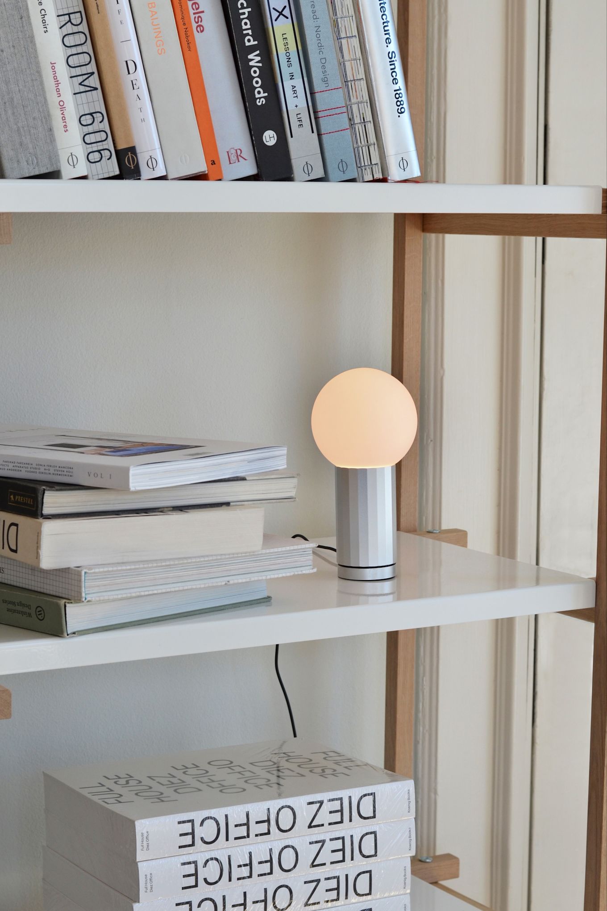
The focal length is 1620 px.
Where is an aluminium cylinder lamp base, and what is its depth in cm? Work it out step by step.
Pixel: (366, 523)
Endpoints: (365, 468), (367, 581)
Apparent size = sqrt((367 - 365)^2 + (581 - 468)^2) = 113 px
Real size ≈ 10.6 cm
Depth = focal length * real size / apparent size = 1620 * 10.6 / 113 = 152.0 cm
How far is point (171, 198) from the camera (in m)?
1.321
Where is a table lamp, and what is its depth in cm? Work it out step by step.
Pixel: (365, 464)
Endpoints: (363, 367), (367, 580)
Apparent size = sqrt((367 - 363)^2 + (580 - 367)^2) = 213 px
Real size ≈ 20.0 cm
Depth = focal length * real size / apparent size = 1620 * 20.0 / 213 = 152.1 cm
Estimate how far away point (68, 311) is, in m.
1.629
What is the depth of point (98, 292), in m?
1.641
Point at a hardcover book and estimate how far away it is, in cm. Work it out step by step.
Pixel: (225, 798)
Endpoints: (44, 806), (410, 787)
Apparent size = sqrt((410 - 44)^2 + (806 - 787)^2) = 366 px
Real size ≈ 33.2 cm
Depth = focal length * real size / apparent size = 1620 * 33.2 / 366 = 147.0 cm
